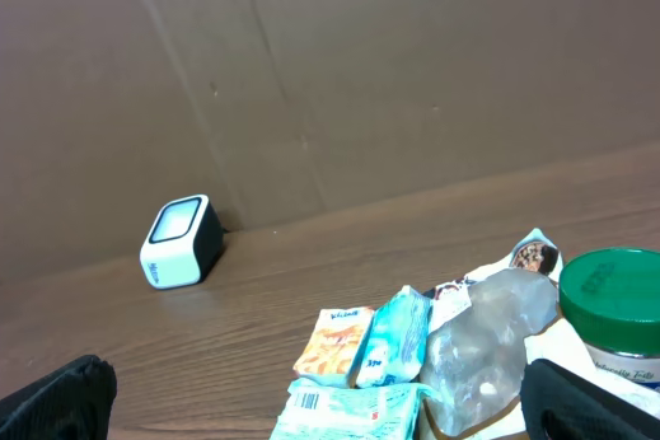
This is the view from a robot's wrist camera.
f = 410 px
Query: Measured lengthwise in real life, which is shorter, the teal packet at x=398, y=335 or the white barcode scanner at x=181, y=252?
Result: the teal packet
Query: If the green-lidded jar at x=632, y=291 were pushed to the white barcode scanner at x=181, y=252, would it move closer to the viewer or farther from the viewer?
Result: farther
Query: The teal packet at x=398, y=335 is where the green-lidded jar at x=632, y=291 has to end up. Which way does it move, left or right?
Result: left
Query: Where the teal packet at x=398, y=335 is the reference, is the white barcode scanner at x=181, y=252 right or left of it in the photo?
Result: left
Query: Vertically in the image, from the teal packet at x=398, y=335 to the white barcode scanner at x=181, y=252: up or down?
Result: up
Query: would the white barcode scanner at x=181, y=252 travel farther from the camera or closer to it on its way to the teal packet at x=398, y=335?
Result: closer
